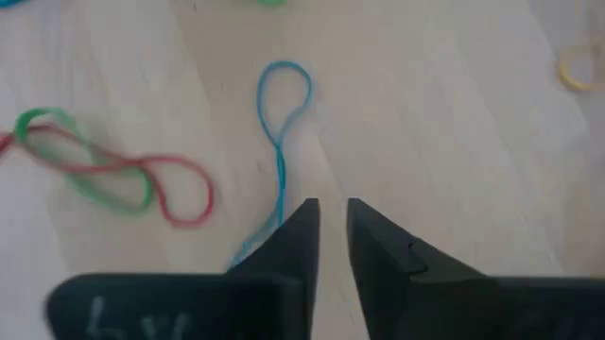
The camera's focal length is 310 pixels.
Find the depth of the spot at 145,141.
152 mm
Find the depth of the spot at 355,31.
161 mm
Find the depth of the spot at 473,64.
161 mm
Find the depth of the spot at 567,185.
155 mm
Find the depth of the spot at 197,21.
159 mm
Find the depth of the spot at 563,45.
163 mm
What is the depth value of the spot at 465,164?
155 mm
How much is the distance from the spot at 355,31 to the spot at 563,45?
113 mm
